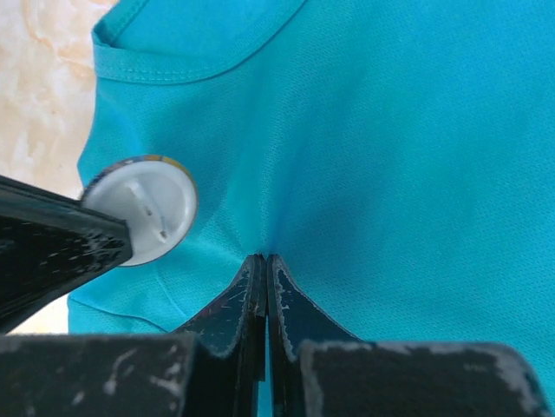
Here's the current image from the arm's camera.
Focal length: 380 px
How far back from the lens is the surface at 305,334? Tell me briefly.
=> 7.5cm or so.
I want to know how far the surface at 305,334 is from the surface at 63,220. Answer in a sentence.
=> I get 7.3cm.
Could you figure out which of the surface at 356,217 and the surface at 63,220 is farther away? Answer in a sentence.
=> My answer is the surface at 356,217.
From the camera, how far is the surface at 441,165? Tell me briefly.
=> 14.3cm, roughly.
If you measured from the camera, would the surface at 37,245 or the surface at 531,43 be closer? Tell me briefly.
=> the surface at 37,245
